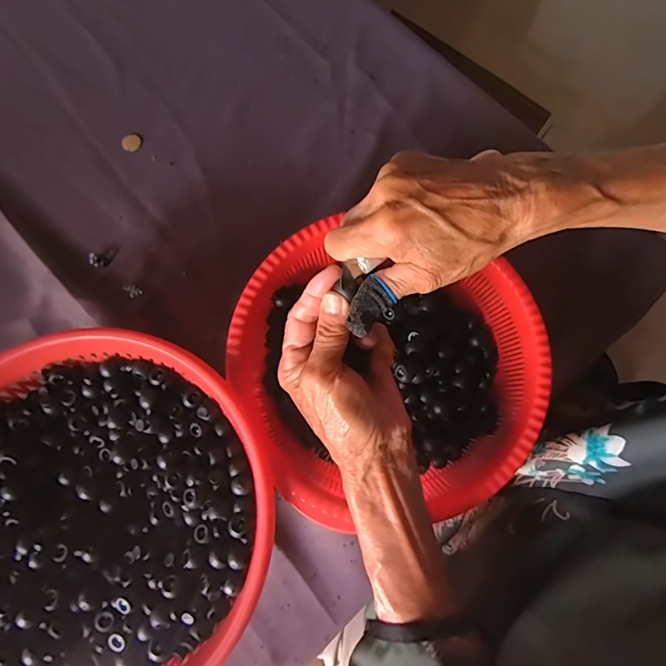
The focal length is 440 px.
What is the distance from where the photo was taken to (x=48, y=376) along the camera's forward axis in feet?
1.109

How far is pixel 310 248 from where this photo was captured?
13.86 inches

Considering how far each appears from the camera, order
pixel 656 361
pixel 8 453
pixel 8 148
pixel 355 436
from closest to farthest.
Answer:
pixel 355 436 → pixel 8 453 → pixel 8 148 → pixel 656 361

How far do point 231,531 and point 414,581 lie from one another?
12.6 centimetres

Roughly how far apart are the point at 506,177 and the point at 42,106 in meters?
0.498

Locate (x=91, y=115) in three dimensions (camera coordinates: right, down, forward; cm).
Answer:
(-26.0, -23.4, 47.3)

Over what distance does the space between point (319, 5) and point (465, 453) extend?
513 millimetres

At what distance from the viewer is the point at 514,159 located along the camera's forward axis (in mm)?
247

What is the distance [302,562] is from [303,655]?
6.9cm

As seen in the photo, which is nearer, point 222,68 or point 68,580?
point 68,580

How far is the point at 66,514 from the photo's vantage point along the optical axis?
0.318 meters

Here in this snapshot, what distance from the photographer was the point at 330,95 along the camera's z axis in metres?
0.487

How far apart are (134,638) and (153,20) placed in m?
0.611

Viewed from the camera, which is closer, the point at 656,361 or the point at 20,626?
the point at 20,626

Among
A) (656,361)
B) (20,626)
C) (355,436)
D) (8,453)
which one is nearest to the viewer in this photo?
(355,436)

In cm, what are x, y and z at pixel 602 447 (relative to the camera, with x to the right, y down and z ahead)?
(16.5, 7.0, 26.8)

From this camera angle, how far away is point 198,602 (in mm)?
293

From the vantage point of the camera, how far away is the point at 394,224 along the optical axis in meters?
0.231

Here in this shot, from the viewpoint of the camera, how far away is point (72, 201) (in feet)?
1.476

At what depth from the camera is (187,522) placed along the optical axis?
1.035 feet

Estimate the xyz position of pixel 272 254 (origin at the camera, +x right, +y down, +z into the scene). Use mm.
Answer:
(-47, -61, 345)

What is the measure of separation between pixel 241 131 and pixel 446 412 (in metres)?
0.362

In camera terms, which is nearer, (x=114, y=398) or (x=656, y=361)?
(x=114, y=398)
